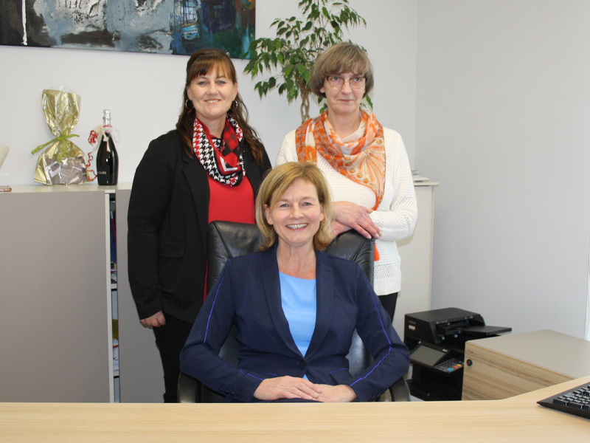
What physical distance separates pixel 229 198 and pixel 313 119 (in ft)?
1.58

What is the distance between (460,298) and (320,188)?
6.38 feet

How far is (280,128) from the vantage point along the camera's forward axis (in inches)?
131

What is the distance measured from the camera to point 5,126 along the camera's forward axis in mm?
2719

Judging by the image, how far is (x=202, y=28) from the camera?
9.93 ft

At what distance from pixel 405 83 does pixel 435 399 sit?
2.07 meters

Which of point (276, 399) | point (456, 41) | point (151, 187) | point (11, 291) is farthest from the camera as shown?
point (456, 41)

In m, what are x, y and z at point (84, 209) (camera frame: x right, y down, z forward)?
(-0.93, -0.05, 2.40)

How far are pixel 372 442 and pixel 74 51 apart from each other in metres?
2.59

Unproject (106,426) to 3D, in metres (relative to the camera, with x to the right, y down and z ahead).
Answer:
(-0.35, 0.38, 1.01)

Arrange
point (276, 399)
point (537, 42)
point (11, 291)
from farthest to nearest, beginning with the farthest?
point (537, 42) → point (11, 291) → point (276, 399)

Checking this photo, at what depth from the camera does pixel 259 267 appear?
1631mm

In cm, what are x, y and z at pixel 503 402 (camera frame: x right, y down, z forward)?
(45, 39, 117)

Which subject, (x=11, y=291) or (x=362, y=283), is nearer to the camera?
(x=362, y=283)

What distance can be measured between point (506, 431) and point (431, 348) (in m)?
1.64

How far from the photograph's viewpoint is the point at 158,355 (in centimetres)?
256

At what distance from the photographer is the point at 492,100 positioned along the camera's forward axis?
3.03 metres

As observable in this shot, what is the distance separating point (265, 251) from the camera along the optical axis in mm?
1682

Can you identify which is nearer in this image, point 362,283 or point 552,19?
point 362,283

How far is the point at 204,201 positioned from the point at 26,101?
54.7 inches

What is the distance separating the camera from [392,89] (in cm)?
363

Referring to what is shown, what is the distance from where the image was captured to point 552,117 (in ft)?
8.76

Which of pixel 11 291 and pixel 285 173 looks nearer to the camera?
pixel 285 173
